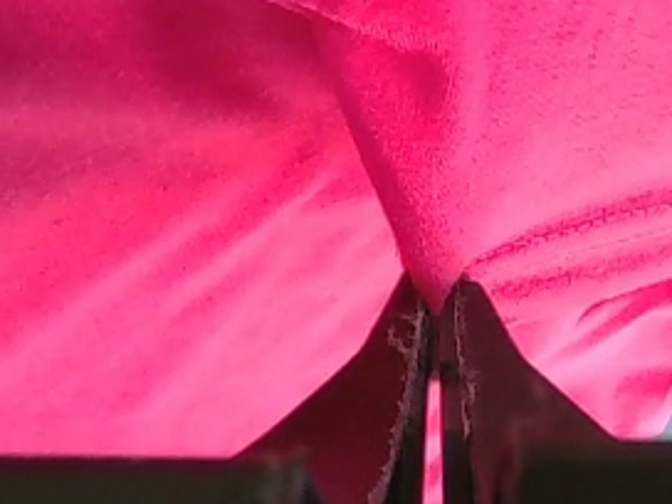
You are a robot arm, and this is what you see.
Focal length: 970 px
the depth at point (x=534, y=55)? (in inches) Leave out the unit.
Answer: 5.7
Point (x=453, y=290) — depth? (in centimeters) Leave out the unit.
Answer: 13.0
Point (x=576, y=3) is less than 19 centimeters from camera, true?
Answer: yes
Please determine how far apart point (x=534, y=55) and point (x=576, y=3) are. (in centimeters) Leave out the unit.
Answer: 1.1
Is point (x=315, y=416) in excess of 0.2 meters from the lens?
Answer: no
